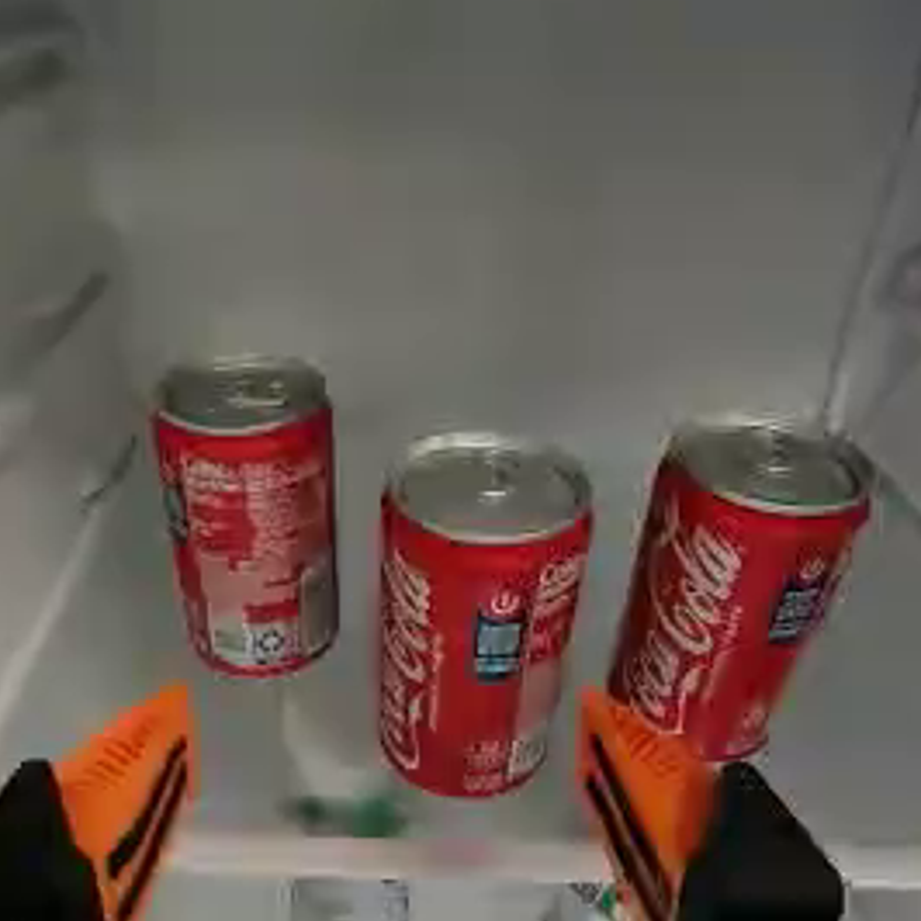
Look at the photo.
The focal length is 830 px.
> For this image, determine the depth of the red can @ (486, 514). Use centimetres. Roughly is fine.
21
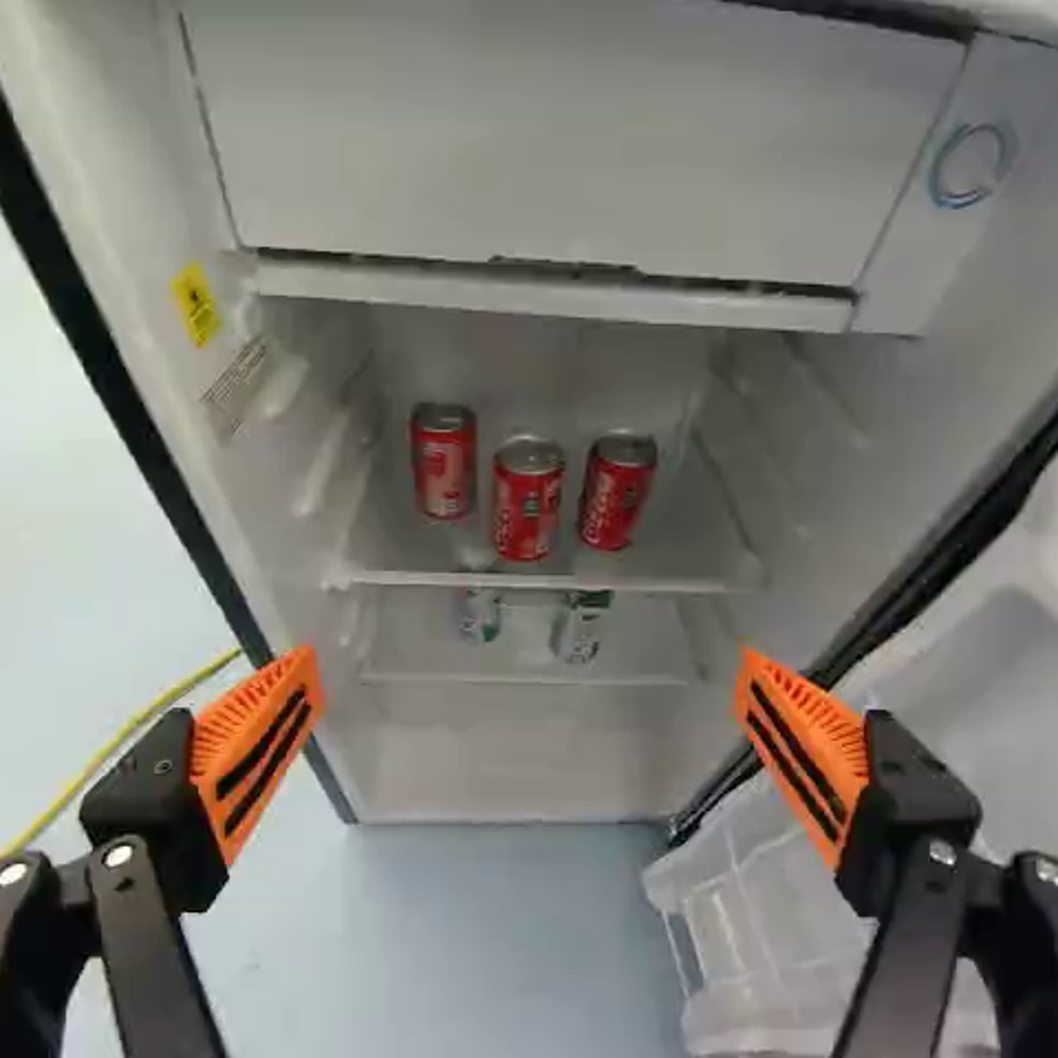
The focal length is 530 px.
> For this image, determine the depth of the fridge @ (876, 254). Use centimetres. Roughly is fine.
28
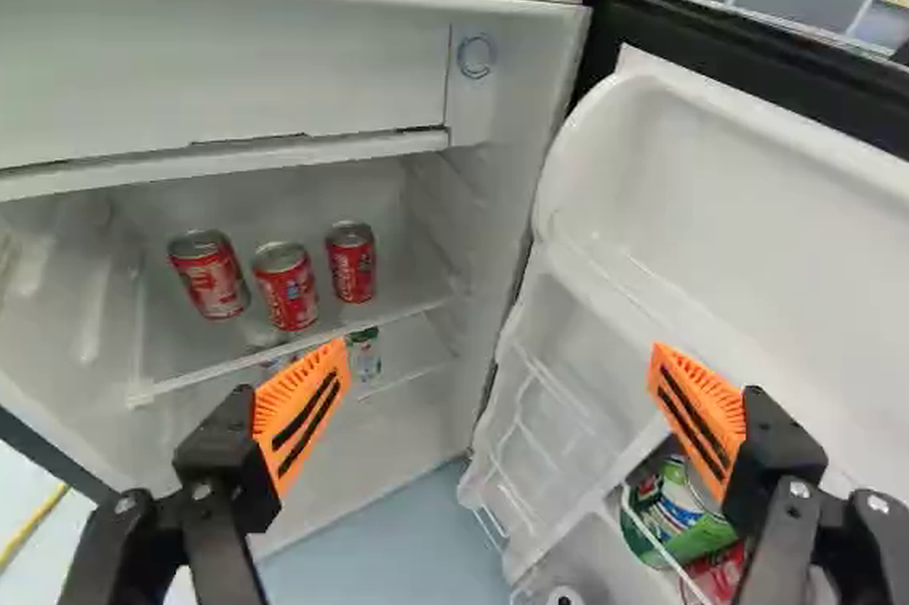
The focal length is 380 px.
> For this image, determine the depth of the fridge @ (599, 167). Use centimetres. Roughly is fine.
28
